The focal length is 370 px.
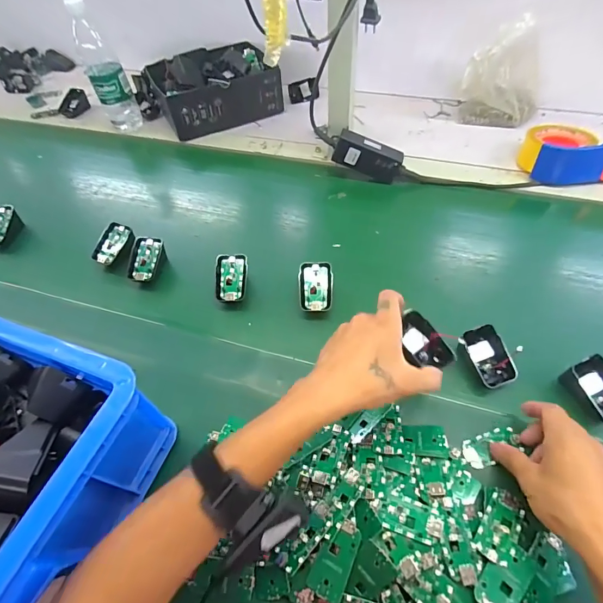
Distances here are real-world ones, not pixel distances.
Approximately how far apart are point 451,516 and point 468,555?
3.2cm

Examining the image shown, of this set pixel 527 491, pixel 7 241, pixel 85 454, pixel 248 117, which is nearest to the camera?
pixel 85 454

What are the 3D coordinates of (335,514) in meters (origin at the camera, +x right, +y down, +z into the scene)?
(0.031, 0.196, 0.347)

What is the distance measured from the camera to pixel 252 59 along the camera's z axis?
83.5 cm

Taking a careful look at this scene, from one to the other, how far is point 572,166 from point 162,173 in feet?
2.708

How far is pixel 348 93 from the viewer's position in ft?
1.977

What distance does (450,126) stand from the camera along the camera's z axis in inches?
29.43

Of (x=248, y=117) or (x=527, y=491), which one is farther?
(x=248, y=117)

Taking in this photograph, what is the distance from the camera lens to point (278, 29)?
8.50 inches

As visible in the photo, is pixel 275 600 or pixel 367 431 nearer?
pixel 275 600

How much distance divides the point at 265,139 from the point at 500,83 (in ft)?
1.478

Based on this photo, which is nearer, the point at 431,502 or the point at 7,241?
the point at 431,502

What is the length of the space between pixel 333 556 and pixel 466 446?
0.569 feet

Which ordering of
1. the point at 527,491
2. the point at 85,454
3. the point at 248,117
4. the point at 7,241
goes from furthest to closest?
1. the point at 248,117
2. the point at 7,241
3. the point at 527,491
4. the point at 85,454

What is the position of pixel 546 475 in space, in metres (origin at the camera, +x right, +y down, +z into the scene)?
(0.209, 0.149, 0.321)

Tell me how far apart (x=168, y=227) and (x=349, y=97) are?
0.373 m

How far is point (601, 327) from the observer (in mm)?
476

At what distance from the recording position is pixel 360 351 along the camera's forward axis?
329 millimetres

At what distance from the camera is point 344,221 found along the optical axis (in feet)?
2.218

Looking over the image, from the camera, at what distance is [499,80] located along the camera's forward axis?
0.670 metres

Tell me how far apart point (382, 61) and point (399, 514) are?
86.8cm

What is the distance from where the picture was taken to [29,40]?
3.390 feet

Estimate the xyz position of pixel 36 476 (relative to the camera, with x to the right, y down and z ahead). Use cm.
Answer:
(-20.5, 13.5, 29.3)
